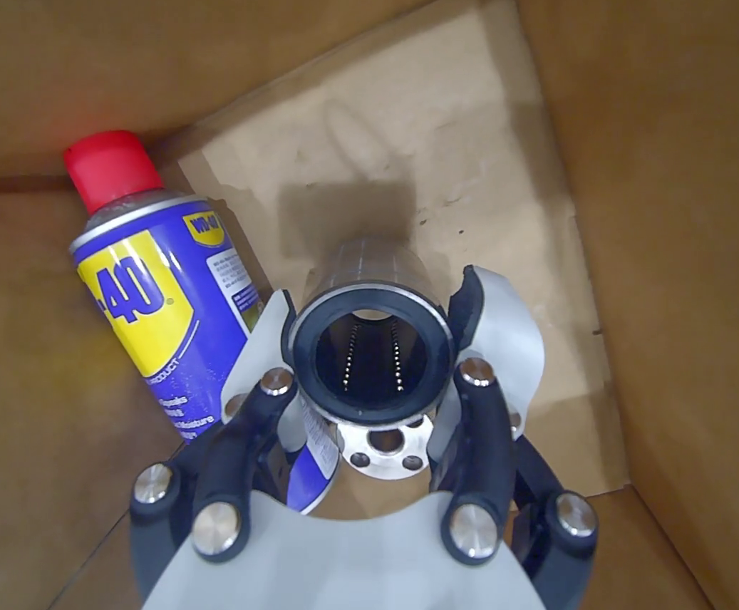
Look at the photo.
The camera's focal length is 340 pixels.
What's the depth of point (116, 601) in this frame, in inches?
4.8 inches or so.
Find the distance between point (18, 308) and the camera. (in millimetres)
Maybe 121 millimetres.
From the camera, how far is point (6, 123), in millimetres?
95 millimetres, roughly.
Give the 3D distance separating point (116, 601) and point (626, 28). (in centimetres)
Best guess: 25.8 centimetres.
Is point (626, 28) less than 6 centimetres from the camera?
nope
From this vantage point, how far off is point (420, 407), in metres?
The depth is 0.104 metres.
